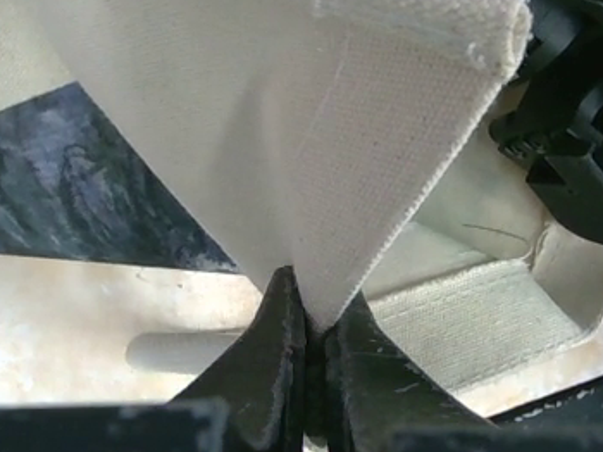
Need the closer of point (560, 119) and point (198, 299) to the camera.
point (560, 119)
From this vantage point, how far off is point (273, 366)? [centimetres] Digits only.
9.5
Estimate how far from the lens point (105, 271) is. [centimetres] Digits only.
30.5
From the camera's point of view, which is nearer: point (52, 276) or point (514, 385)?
point (52, 276)
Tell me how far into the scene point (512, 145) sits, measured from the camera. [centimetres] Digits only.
21.6
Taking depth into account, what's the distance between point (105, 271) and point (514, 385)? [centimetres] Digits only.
27.8
